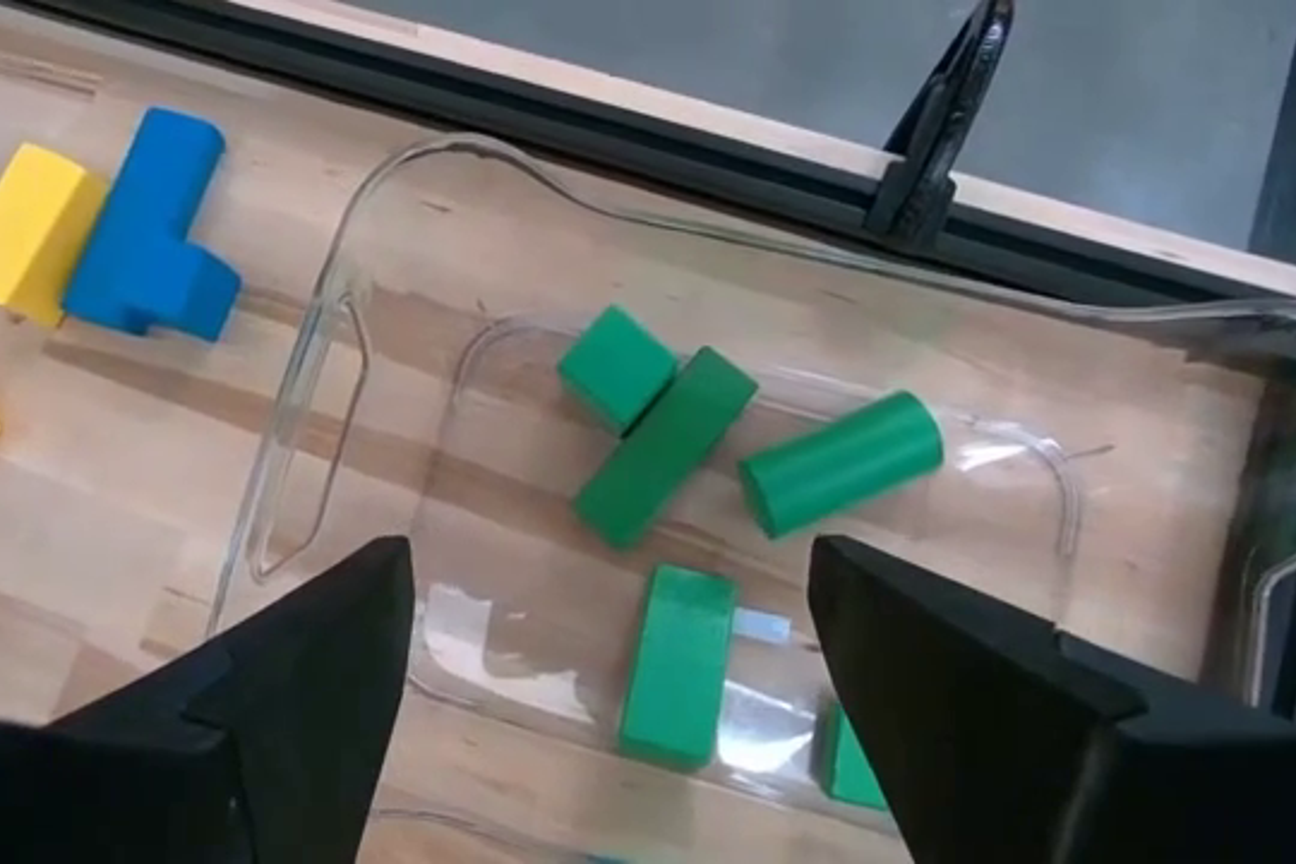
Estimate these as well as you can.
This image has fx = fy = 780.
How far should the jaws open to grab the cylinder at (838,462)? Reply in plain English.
Just about 2.8 cm.
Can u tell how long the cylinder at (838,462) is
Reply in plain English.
6.6 cm end to end.
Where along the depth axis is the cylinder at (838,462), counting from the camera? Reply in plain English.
Roughly 25.7 cm.
